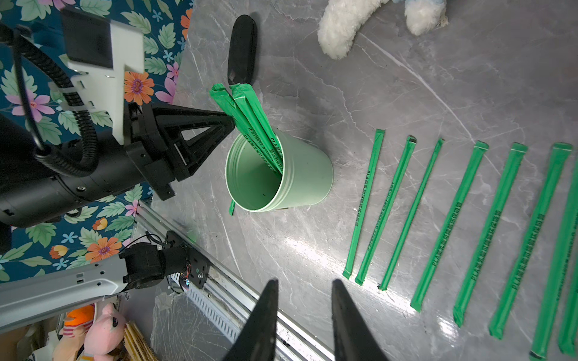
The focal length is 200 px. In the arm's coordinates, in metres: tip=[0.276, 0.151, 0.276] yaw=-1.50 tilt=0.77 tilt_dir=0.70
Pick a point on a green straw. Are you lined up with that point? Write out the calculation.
Green straw: pixel (480, 147)
Where the gripper would land, going straight down: (380, 231)
Gap right in the picture ~ 0.128 m
Gap up in the picture ~ 0.110 m
Picture right, in the arm's axes = (cos(yaw), sin(yaw)) = (cos(-1.50), sin(-1.50)) = (0.071, -0.997)
Picture up, in the arm's axes = (-sin(yaw), cos(yaw)) = (0.997, 0.071)
Move = gap right * picture right + gap up * picture up = 0.128 * (0.071, -0.997) + 0.110 * (0.997, 0.071) = (0.119, -0.120) m
Target = tip + move = (0.276, 0.151) + (0.119, -0.120) = (0.395, 0.031) m
Distance to move = sqrt(0.119**2 + (-0.120)**2) = 0.169 m
Lined up (within 0.02 m)? 0.169 >= 0.02, so no
